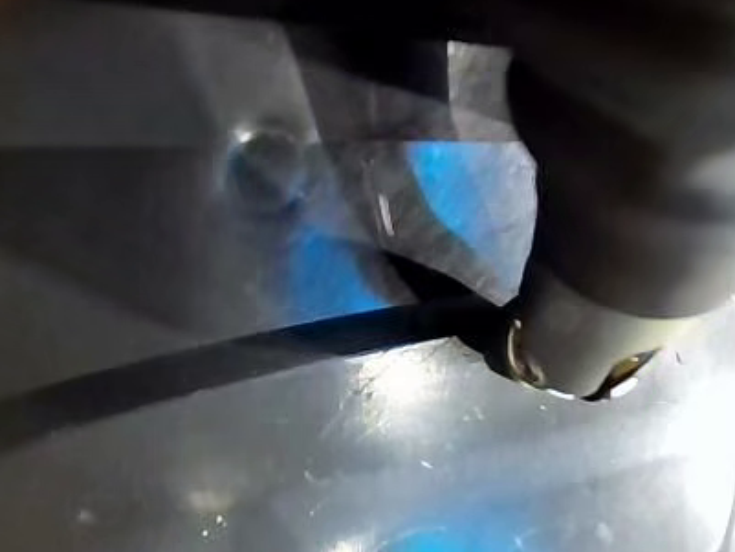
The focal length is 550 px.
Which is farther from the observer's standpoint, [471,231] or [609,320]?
[471,231]

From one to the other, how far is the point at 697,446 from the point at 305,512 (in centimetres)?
11.8

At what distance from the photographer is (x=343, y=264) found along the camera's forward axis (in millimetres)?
118

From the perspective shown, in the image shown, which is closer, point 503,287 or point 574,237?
point 574,237

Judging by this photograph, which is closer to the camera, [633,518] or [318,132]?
[318,132]

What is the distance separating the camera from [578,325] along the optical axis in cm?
9.1

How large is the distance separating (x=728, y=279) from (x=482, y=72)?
68mm

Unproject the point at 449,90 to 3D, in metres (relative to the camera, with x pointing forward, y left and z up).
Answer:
(0.120, -0.018, 0.040)

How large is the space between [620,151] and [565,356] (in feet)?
0.15

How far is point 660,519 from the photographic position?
15.6 cm

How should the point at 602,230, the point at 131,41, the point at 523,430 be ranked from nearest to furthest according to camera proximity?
the point at 602,230, the point at 131,41, the point at 523,430

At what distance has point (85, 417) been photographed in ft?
0.35

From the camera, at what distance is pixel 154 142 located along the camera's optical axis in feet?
0.35

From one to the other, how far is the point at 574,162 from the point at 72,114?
8.5 centimetres

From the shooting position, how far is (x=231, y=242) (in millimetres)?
112

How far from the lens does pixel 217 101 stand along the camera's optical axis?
108mm

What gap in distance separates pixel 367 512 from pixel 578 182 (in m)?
0.09

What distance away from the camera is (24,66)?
0.322 feet

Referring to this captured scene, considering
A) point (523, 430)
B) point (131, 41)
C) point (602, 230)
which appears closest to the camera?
point (602, 230)

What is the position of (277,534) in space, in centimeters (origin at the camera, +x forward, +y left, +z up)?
(12.0, 1.9, -5.6)

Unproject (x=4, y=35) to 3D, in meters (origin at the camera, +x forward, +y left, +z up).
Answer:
(0.097, 0.061, 0.040)

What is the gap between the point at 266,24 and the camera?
0.11 metres
